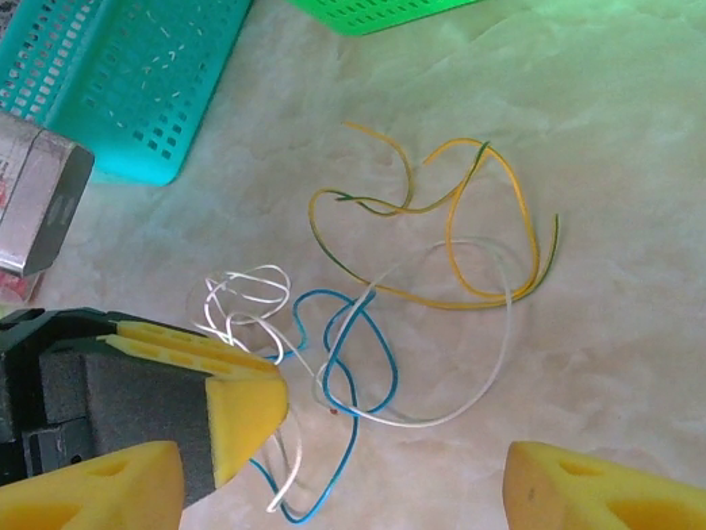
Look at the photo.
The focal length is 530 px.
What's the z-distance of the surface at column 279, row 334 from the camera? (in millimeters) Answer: about 277 mm
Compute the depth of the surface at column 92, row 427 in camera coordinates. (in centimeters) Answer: about 14.7 cm
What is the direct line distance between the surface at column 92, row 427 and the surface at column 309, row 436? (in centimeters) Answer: about 11.5 cm
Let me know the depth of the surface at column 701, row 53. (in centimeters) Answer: about 19.7 cm
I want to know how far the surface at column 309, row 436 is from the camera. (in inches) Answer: about 9.6 in
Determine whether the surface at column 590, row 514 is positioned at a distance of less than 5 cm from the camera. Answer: no
